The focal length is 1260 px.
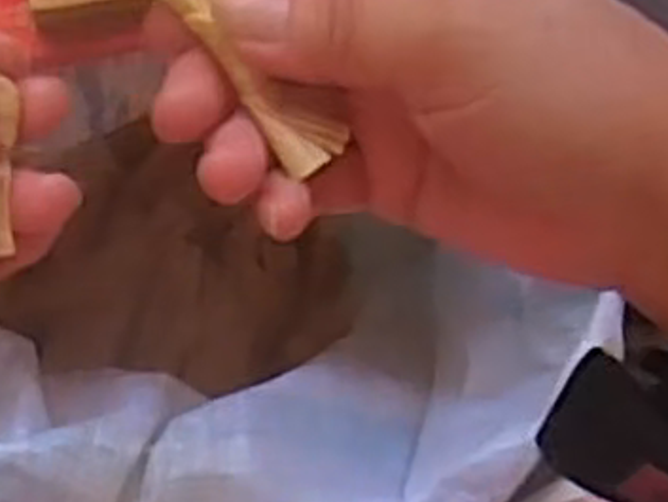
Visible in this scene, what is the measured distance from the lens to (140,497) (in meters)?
0.424

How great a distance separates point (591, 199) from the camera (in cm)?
28.3

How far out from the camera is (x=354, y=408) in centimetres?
49.4

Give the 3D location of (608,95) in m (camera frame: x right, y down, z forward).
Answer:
(0.054, -0.031, 0.263)

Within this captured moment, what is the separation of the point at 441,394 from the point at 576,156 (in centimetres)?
26.0

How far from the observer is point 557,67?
26.2cm

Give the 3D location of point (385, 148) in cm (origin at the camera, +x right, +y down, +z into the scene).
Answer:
(1.2, -2.5, 31.1)

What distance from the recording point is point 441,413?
1.654ft

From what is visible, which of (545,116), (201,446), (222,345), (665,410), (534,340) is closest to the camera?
(545,116)

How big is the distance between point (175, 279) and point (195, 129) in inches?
14.30

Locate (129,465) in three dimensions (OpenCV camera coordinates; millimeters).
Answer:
(-69, 73, 423)

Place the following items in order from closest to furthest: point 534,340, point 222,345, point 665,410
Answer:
point 665,410
point 534,340
point 222,345

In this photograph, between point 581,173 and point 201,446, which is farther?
point 201,446

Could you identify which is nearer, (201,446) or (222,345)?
(201,446)

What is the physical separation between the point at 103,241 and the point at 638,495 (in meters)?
0.387

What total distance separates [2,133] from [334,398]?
223 mm

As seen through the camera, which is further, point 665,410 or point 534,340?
point 534,340

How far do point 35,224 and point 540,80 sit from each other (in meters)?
0.122

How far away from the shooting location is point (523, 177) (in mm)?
283

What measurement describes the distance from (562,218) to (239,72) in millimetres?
80

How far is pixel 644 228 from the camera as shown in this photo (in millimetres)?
284

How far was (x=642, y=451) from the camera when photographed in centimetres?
31.3

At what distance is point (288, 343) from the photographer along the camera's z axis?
64.9cm
